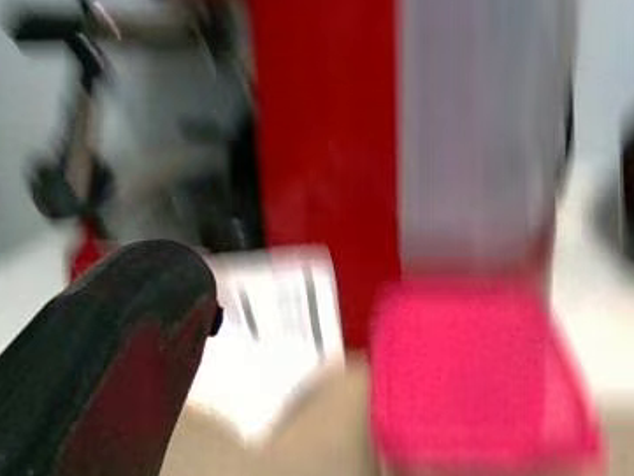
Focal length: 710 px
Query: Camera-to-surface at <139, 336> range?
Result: The surface at <139, 336> appears at a camera distance of 0.078 meters.
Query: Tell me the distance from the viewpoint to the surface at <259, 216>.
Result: The depth at the surface at <259, 216> is 0.371 meters.
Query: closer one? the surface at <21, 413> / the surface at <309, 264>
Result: Checking the surface at <21, 413> against the surface at <309, 264>, the one with less depth is the surface at <21, 413>.
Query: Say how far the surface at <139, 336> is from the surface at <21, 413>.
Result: The real-world distance between the surface at <139, 336> and the surface at <21, 413> is approximately 0.016 meters.
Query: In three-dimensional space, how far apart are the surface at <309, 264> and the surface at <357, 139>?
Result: The direct distance between the surface at <309, 264> and the surface at <357, 139> works out to 0.063 meters.
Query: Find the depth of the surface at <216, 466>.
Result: The camera is separated from the surface at <216, 466> by 0.272 meters.
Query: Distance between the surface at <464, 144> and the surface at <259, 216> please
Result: A straight line from the surface at <464, 144> to the surface at <259, 216> would be 0.118 meters long.
